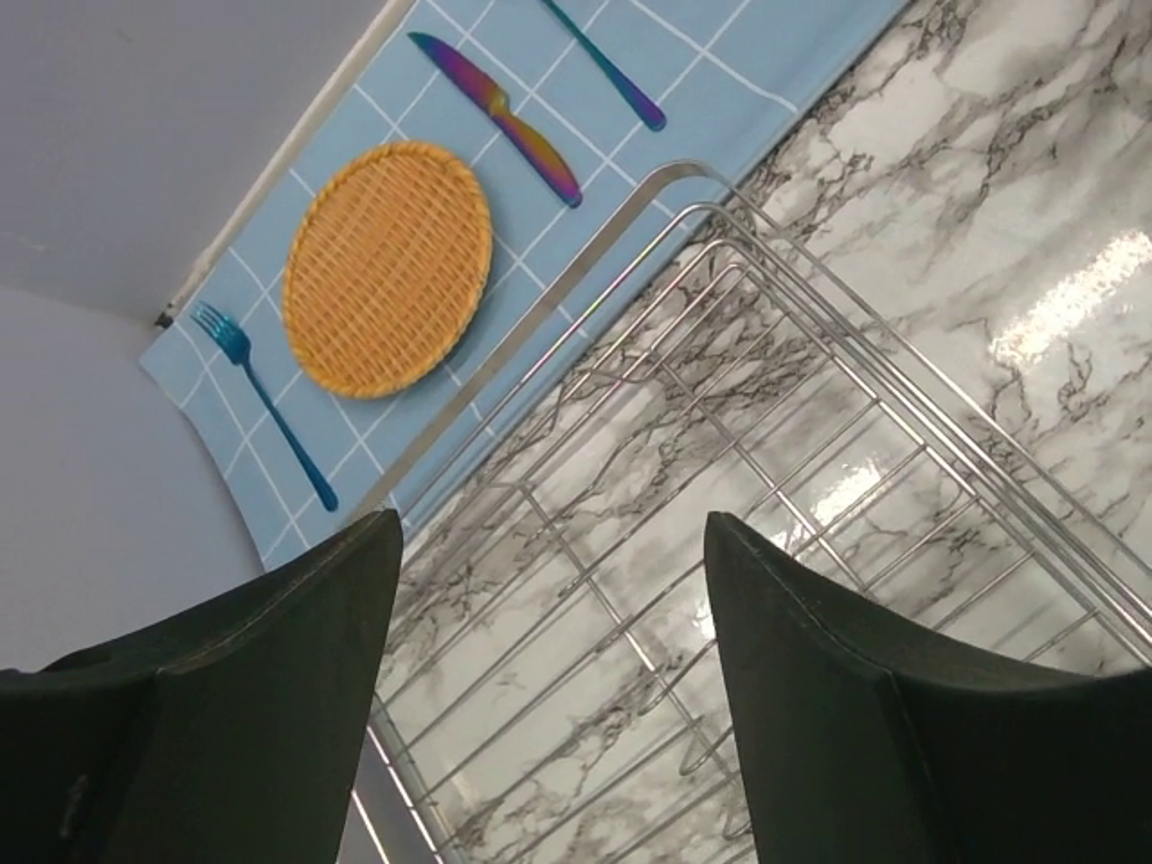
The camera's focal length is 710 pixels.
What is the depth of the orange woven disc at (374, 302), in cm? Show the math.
Real size ≈ 17.7 cm
Edges: (341, 394), (433, 144)
Size in pixels = √((433 - 341)² + (394 - 144)²) = 266 px
Depth = focal length × real size / size in pixels = 710 × 17.7 / 266 = 47.2 cm
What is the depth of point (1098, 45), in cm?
32.4
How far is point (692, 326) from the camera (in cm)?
38.5
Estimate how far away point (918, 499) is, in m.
0.331
